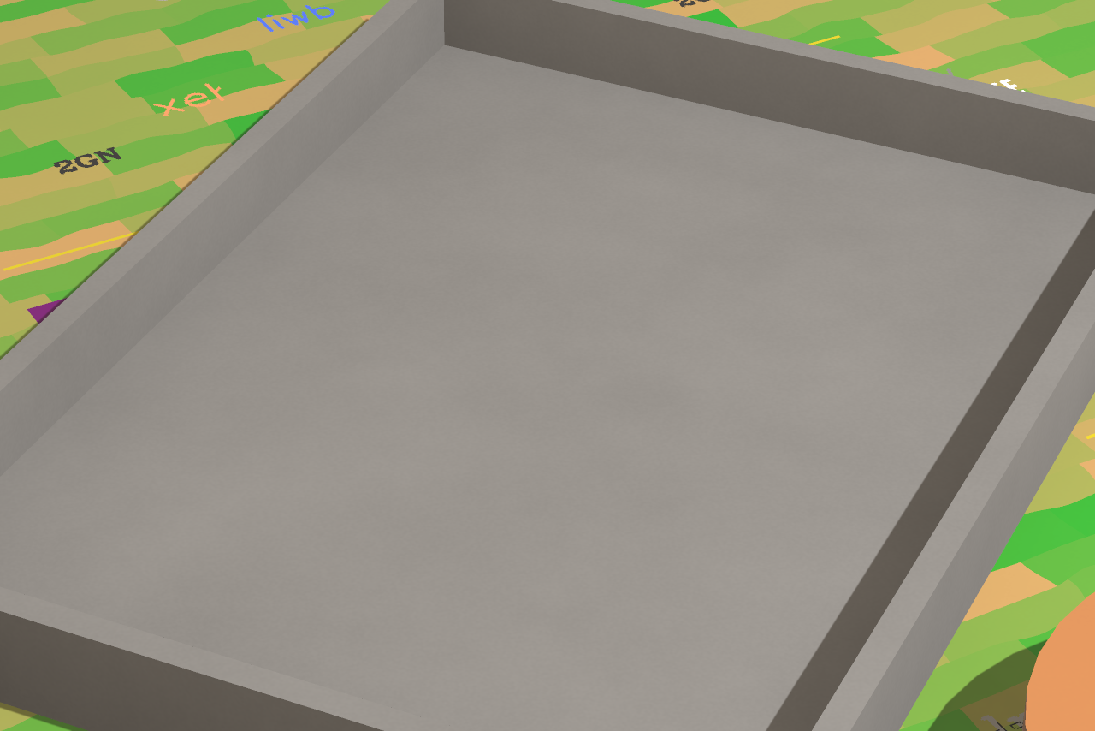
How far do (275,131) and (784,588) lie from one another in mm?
169

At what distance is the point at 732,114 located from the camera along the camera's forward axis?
747 millimetres

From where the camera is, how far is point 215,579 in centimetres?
60.4

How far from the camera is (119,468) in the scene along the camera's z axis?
0.632 m

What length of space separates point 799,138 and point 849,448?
4.70 inches

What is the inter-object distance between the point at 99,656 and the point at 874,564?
0.474ft

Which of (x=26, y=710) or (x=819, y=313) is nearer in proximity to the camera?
(x=26, y=710)

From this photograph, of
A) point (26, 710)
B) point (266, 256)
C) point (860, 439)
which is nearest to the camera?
point (26, 710)

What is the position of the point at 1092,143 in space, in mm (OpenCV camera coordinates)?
(117, -48, 713)

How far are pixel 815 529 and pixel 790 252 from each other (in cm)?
9.8

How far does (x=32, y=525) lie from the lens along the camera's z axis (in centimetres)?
61.7

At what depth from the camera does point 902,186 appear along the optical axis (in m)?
0.722

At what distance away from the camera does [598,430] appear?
2.112 ft

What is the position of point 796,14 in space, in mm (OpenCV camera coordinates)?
(60, -84, 794)

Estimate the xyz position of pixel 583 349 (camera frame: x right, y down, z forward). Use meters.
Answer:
(0.007, -0.003, 0.667)

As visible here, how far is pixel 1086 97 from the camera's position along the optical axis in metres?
0.761

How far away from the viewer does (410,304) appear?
2.234 ft

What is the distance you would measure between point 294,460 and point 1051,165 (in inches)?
7.48

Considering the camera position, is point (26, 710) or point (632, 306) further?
point (632, 306)

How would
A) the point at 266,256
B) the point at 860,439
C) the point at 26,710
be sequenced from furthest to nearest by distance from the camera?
the point at 266,256
the point at 860,439
the point at 26,710

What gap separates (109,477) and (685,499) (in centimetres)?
11.0

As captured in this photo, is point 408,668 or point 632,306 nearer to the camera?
point 408,668

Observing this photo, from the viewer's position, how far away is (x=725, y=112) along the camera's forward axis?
748 millimetres
